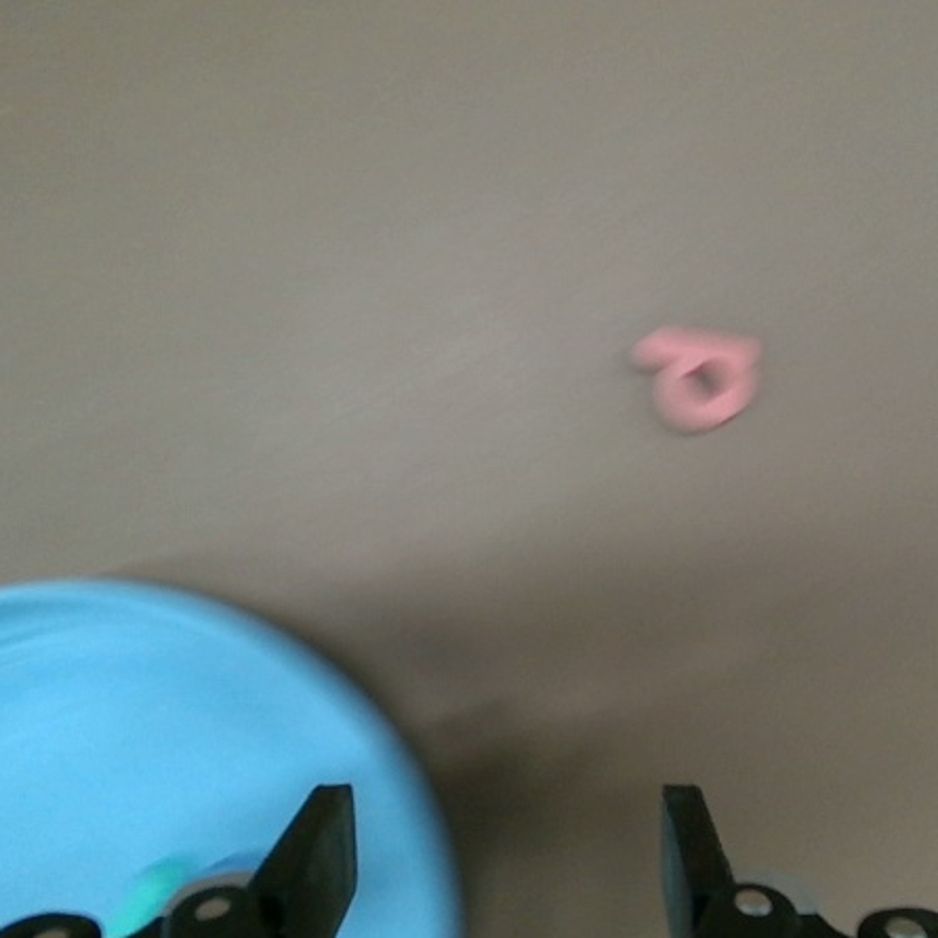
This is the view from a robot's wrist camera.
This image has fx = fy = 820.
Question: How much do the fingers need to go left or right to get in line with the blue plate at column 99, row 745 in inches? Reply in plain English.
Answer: My estimate is 4.7 inches left.

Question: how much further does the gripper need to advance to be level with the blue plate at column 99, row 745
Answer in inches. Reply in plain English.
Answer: 2.6 inches forward.

